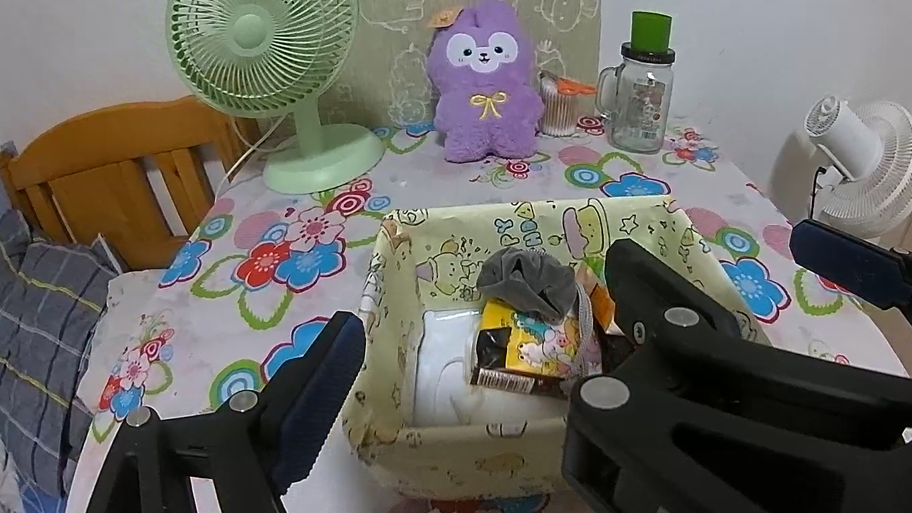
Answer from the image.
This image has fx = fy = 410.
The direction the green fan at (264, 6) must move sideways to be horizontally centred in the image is right.
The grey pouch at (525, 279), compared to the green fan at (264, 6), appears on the right side in the image.
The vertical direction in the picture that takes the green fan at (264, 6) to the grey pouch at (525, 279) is down.
